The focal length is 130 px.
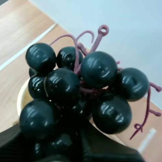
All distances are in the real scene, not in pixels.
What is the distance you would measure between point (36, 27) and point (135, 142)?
47.1 centimetres

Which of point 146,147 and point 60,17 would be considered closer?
point 146,147

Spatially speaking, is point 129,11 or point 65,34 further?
point 65,34

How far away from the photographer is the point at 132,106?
38.0 cm

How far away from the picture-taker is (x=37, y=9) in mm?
476

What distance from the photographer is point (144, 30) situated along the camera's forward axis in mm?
251

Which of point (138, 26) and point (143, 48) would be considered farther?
point (143, 48)

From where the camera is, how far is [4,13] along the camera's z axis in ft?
1.514

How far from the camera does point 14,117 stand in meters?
0.344

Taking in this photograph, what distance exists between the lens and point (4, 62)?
1.301 ft

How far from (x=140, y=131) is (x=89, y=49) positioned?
0.281 meters

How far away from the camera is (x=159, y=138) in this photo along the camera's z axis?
354 millimetres

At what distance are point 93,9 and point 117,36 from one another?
8.4 cm

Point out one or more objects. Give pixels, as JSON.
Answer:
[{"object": "grapes", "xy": [77, 91]}]

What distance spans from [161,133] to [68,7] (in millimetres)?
428

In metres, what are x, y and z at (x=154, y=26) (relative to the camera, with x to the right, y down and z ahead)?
(0.126, -0.093, 0.232)

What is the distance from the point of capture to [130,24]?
263 millimetres

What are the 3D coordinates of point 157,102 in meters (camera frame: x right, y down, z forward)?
(0.212, 0.059, 0.374)
